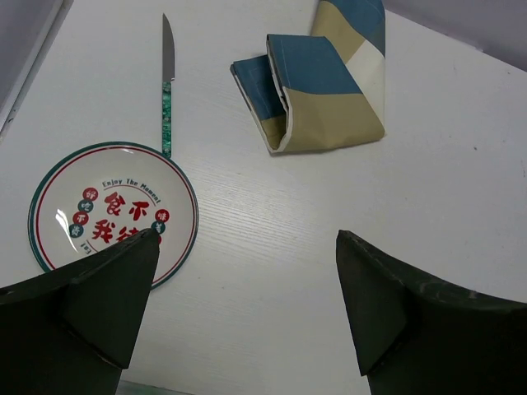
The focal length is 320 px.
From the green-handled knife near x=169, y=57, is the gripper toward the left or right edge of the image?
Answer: right
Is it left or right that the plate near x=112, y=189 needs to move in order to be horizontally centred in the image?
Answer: right
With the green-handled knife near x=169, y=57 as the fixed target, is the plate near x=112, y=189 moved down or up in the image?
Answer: up
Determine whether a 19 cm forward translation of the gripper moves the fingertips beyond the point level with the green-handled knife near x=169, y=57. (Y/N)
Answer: N
